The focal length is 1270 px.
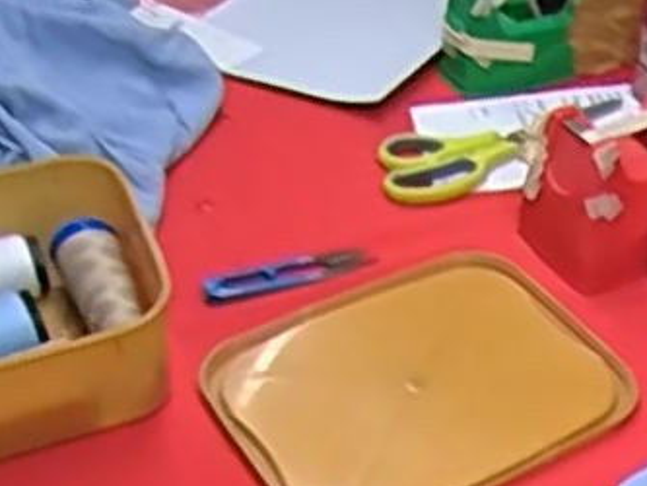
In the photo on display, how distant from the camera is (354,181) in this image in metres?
0.833

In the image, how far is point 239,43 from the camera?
970mm

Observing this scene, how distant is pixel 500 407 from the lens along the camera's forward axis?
0.667 meters

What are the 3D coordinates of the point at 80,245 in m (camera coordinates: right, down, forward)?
(-0.130, 0.003, 0.715)

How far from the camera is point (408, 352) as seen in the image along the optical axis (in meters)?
0.694

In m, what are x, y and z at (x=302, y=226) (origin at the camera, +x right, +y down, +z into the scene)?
(-0.012, -0.010, 0.799)

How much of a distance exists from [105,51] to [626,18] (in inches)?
14.37

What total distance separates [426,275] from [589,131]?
125 millimetres

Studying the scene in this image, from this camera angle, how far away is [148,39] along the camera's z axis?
914 mm

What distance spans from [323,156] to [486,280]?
0.595ft

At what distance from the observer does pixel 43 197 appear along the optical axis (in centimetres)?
74.9

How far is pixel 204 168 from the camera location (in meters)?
0.850

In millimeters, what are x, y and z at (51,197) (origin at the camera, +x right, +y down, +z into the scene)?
(-152, -24, 751)

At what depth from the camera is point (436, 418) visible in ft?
2.204

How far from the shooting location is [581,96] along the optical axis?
0.906 metres
